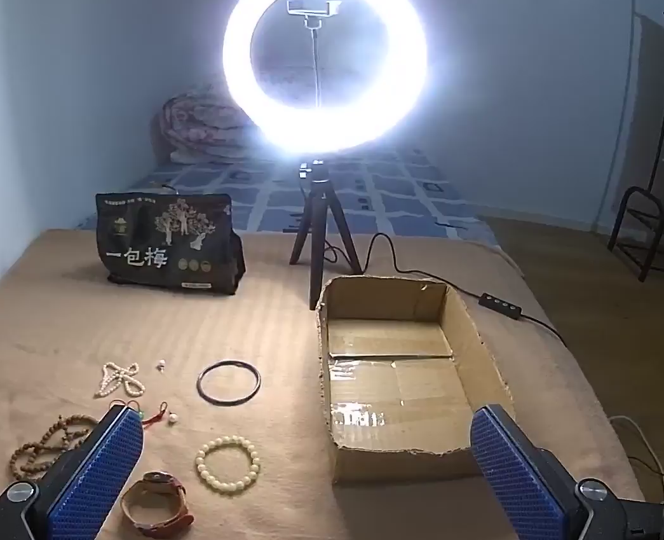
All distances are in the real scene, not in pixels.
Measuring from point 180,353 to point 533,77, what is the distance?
1.871 metres

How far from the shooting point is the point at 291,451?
13.16 inches

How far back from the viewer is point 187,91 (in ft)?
3.694

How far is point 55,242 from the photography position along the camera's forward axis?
0.661 meters

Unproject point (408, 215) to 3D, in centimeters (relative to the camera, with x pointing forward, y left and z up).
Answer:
(90.8, -18.0, 12.8)

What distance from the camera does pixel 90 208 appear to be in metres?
0.871

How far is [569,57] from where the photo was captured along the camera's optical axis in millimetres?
1433

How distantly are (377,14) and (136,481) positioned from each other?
0.561m

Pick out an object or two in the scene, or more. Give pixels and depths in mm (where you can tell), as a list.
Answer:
- bracelet [227,465]
- box [404,374]: 426 mm
- watch [156,505]: 266 mm
- switch [499,304]: 556 mm

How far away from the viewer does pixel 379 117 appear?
1.516 feet

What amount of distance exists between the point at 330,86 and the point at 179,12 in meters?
1.245

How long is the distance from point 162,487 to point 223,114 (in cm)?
115.7

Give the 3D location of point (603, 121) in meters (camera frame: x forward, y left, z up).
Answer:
(1.571, -1.420, 0.791)

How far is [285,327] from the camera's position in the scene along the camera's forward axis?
0.503 meters

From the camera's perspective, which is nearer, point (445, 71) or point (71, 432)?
point (71, 432)

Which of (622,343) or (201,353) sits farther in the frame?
(622,343)

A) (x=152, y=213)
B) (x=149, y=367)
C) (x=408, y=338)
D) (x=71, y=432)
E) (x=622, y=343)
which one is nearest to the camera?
(x=71, y=432)

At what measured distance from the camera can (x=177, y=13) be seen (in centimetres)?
120.1
